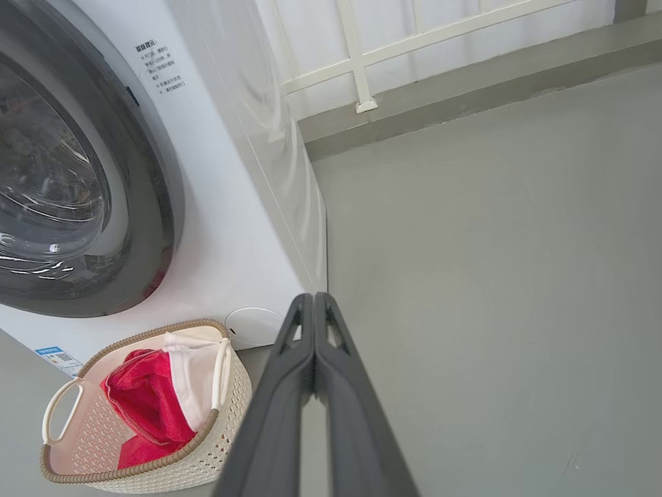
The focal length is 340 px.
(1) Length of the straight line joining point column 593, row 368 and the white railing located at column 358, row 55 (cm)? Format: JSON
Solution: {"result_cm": 110.4}
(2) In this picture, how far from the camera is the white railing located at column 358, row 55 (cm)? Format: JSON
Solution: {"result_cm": 118.4}
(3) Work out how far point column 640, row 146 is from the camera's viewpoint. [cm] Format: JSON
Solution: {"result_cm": 82.6}
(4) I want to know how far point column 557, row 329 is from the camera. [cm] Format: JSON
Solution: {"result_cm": 53.4}
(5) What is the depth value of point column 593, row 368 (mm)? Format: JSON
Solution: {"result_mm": 474}
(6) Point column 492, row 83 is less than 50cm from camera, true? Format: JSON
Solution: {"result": false}
